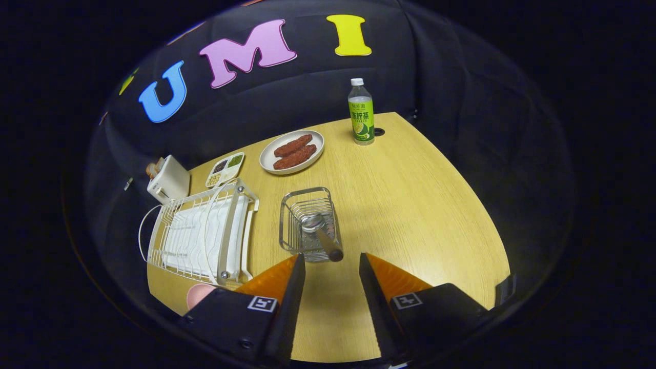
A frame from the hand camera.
Is the spot at (x=381, y=166) less than 600 mm from the camera? Return JSON.
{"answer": true}

please estimate depth for the spot at (x=268, y=170)
(in millimetres) Return JSON.
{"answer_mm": 404}

Pick the farther one: the spot at (x=370, y=214) or the spot at (x=191, y=222). Return JSON.
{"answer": "spot at (x=191, y=222)"}

